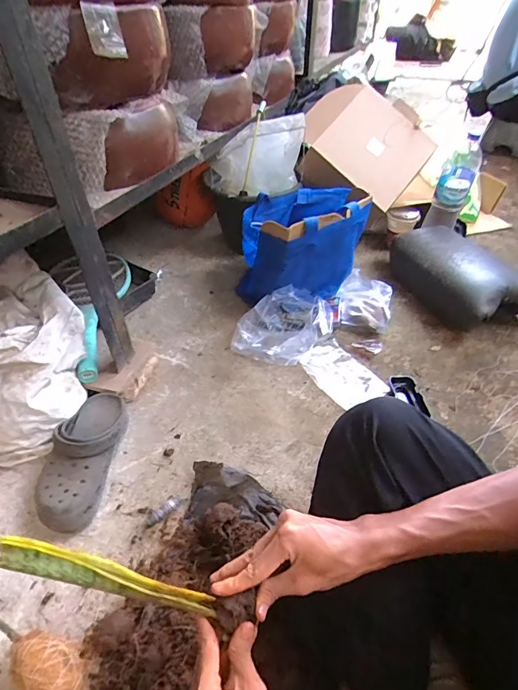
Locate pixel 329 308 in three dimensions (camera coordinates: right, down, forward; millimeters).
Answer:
(166, -85, 944)

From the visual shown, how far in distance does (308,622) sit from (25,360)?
541mm

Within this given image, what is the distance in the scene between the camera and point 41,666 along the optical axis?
1.488 feet

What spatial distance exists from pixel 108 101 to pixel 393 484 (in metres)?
0.705

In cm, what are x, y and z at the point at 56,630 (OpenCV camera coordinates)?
(-26.5, 37.5, 52.5)

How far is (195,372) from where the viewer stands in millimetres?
855

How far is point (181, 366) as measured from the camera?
861 millimetres

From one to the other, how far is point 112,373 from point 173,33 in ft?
2.312

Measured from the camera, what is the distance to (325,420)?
30.08 inches

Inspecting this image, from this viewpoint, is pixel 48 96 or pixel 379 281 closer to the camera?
pixel 48 96

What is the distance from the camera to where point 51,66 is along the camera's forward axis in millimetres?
574

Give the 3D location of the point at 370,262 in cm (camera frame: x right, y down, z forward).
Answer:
(32.6, -24.2, 117.1)

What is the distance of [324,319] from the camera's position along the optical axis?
88.1 centimetres

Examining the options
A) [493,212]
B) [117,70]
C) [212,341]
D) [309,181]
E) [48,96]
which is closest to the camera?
[48,96]

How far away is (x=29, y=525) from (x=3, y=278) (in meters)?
0.422

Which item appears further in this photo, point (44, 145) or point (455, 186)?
point (455, 186)

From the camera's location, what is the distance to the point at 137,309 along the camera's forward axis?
1.031 metres

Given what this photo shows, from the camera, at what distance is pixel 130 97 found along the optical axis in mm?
689

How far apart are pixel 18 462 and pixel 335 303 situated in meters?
0.737

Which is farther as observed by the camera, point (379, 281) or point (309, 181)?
point (309, 181)

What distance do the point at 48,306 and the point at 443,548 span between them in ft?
2.186

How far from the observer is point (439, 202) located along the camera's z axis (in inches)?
44.40

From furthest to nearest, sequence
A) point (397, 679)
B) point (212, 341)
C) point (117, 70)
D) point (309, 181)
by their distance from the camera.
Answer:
point (309, 181)
point (212, 341)
point (117, 70)
point (397, 679)
